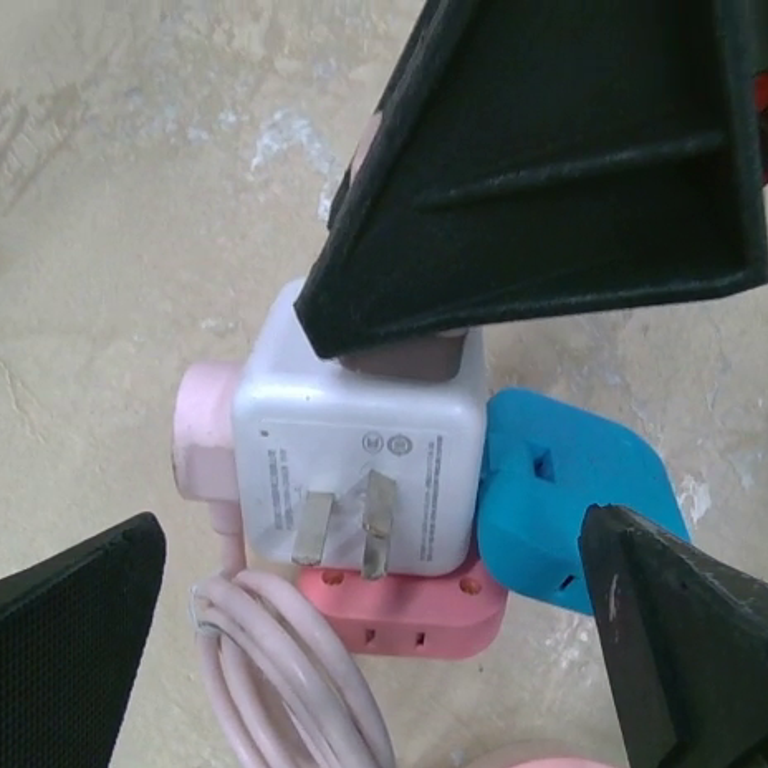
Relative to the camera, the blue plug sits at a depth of eighteen centimetres.
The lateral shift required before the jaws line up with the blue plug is five centimetres to the right.
